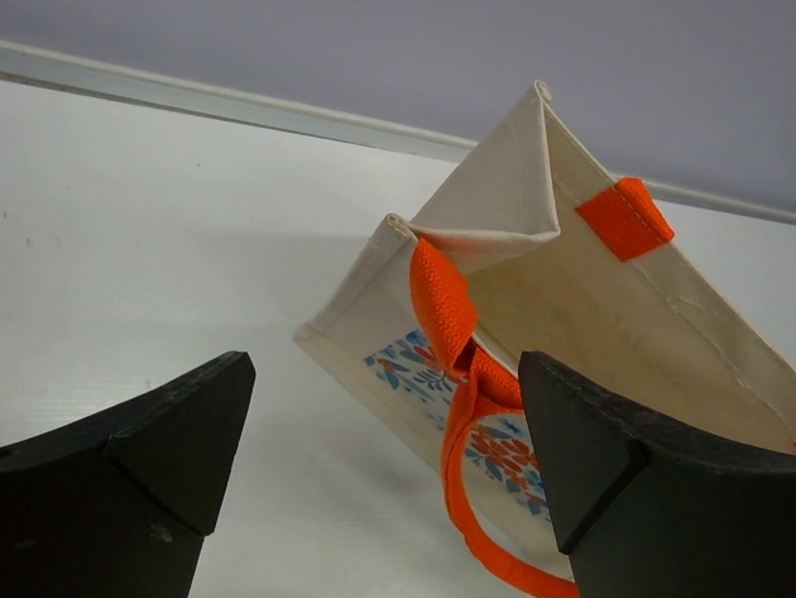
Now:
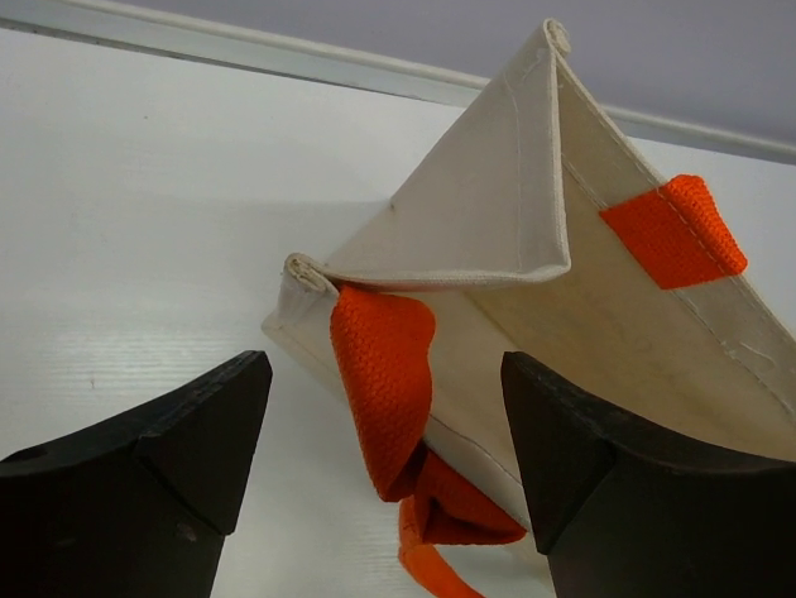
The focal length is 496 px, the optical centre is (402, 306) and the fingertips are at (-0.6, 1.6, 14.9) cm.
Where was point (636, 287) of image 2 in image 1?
[603, 265]
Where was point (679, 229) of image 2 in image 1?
[628, 214]
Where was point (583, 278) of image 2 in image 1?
[565, 267]
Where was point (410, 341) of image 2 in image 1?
[460, 285]
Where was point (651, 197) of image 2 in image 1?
[608, 192]
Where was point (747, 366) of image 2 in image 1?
[686, 317]
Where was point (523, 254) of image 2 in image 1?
[528, 227]
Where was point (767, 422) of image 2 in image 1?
[706, 368]
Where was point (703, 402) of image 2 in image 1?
[661, 360]
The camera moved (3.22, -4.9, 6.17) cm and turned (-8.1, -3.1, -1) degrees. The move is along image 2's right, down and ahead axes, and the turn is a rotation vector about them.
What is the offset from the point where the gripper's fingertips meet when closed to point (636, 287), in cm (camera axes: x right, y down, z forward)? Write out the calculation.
Match in image 1: (603, 265)
Lens distortion: small
Without the rotation = (603, 265) rotated by (8.1, 3.1, 1) degrees = (641, 195)
Disparity in y = 195 - 287 = -92 px
Pixels from centre = 195 - 306 = -111 px
Depth = (focal length * move down - pixels from centre * move ahead) / disparity = (496 * (-4.9) - (-111) * 6.17) / (-92) = (-2430.4 - (-684.87)) / (-92) = -1745.53 / (-92) = 19.0 cm
Right of the camera = (x - centre x) * depth / focal length = (636 - 402) * 19.0 / 496 = 9.0 cm
Down from the camera = (y - centre y) * depth / focal length = (287 - 306) * 19.0 / 496 = -0.7 cm
Offset = (right, down, depth) - fingertips = (9.0, -0.7, 19.0) - (-0.6, 1.6, 14.9) = (9.6, -2.3, 4.1) cm
Between the fingers? no
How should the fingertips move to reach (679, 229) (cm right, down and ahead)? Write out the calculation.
Match in image 1: (628, 214)
Lens distortion: small
Without the rotation = (628, 214) rotated by (8.1, 3.1, 1) degrees = (673, 140)
Disparity in y = 140 - 229 = -89 px
Pixels from centre = 140 - 306 = -166 px
Depth = (focal length * move down - pixels from centre * move ahead) / disparity = (496 * (-4.9) - (-166) * 6.17) / (-89) = (-2430.4 - (-1024.22)) / (-89) = -1406.18 / (-89) = 15.8 cm
Right of the camera = (x - centre x) * depth / focal length = (679 - 402) * 15.8 / 496 = 8.8 cm
Down from the camera = (y - centre y) * depth / focal length = (229 - 306) * 15.8 / 496 = -2.5 cm
Offset = (right, down, depth) - fingertips = (8.8, -2.5, 15.8) - (-0.6, 1.6, 14.9) = (9.4, -4.1, 0.9) cm
Between the fingers? no
